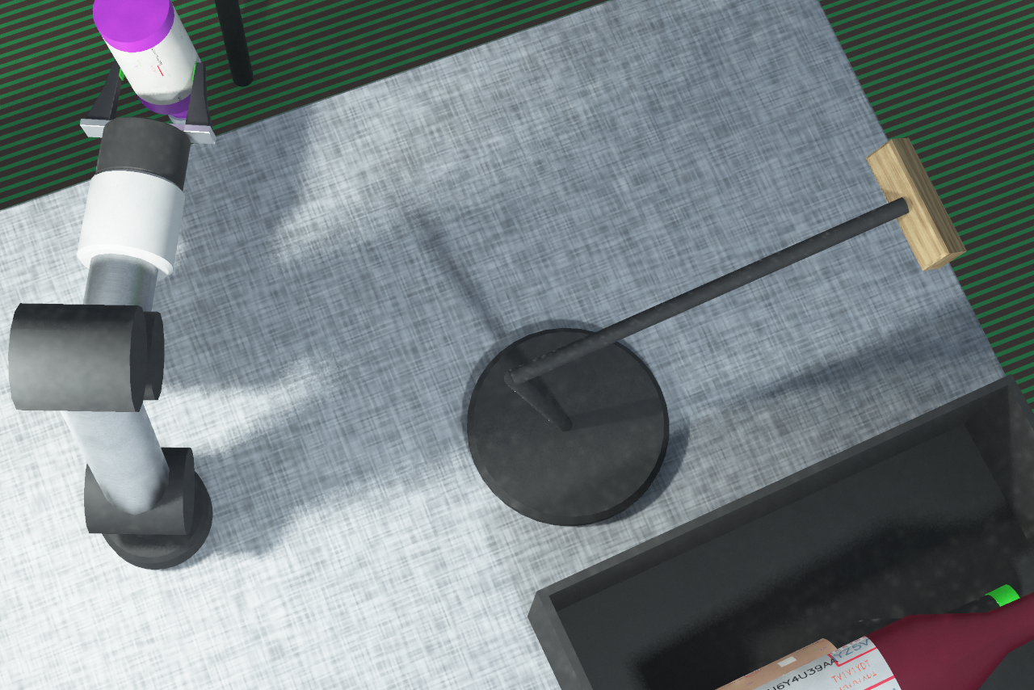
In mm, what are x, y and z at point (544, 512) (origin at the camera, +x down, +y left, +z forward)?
(133, -21, 1423)

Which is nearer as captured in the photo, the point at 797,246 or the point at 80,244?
the point at 797,246

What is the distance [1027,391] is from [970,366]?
0.863 metres

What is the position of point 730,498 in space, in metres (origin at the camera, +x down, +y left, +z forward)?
(0.124, -0.172, 1.453)

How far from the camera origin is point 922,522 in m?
1.452

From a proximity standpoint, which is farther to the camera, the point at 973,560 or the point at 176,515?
the point at 973,560

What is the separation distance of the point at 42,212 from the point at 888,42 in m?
1.347

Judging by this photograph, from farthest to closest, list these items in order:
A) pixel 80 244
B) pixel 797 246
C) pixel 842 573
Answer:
pixel 842 573 > pixel 80 244 > pixel 797 246

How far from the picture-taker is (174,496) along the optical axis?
51.33 inches

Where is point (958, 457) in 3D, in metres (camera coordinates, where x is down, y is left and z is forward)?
(0.092, -0.360, 1.470)

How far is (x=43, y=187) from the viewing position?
2327 millimetres

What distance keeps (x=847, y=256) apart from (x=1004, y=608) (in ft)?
1.181

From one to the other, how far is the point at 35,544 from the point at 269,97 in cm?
108.2

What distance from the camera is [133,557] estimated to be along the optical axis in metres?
1.381

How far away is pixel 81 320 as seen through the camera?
107.1cm

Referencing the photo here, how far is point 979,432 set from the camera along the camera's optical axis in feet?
4.776

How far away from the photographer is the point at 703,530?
1354 mm

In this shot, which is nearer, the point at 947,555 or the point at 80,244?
the point at 80,244

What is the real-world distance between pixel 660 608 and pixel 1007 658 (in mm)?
278

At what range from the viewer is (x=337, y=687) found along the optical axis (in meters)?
1.392

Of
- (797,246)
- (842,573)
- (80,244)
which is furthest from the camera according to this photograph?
(842,573)

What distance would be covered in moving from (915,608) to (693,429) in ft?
0.742

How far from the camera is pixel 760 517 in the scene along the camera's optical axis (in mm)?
1445
